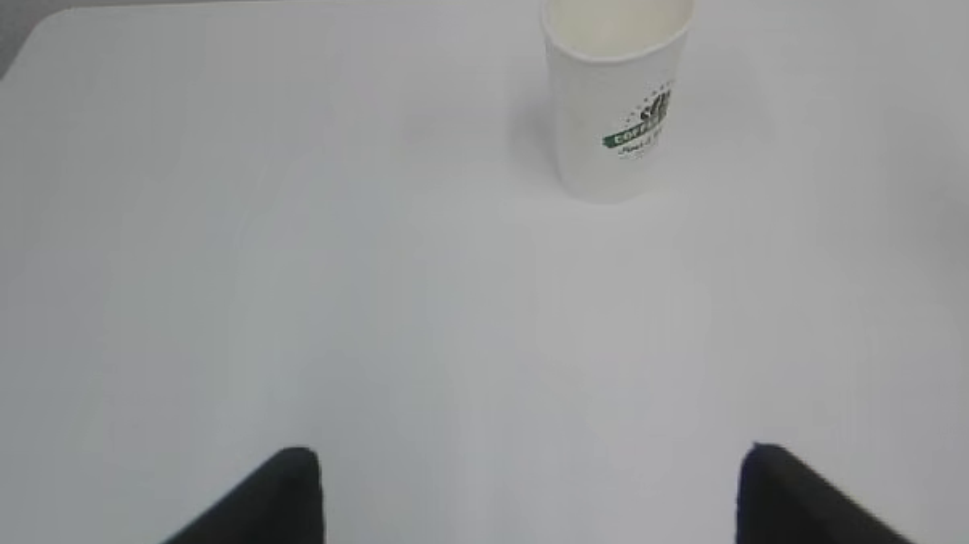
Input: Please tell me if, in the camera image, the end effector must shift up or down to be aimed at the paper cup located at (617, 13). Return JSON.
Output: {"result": "up"}
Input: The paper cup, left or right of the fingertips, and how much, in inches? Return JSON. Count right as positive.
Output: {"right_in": 2.1}
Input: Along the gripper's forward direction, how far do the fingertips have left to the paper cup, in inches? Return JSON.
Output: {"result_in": 15.2}
